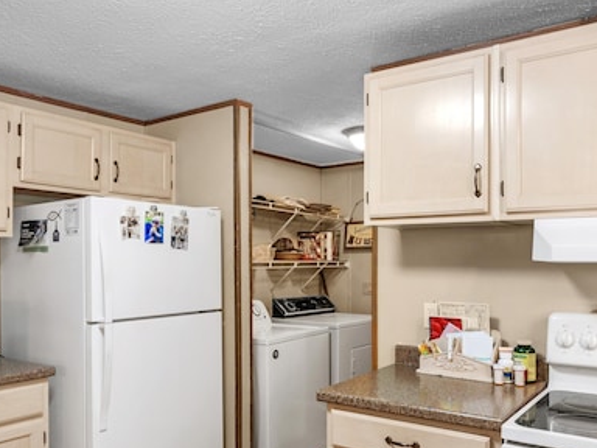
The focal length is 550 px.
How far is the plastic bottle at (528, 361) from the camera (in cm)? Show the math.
Edges: (525, 343), (527, 383)
Real size ≈ 14.6 cm
Apparent size = √((527 − 525)² + (383 − 343)²) = 40 px
Depth = focal length × real size ÷ apparent size = 550 × 14.6 ÷ 40 = 200.8 cm
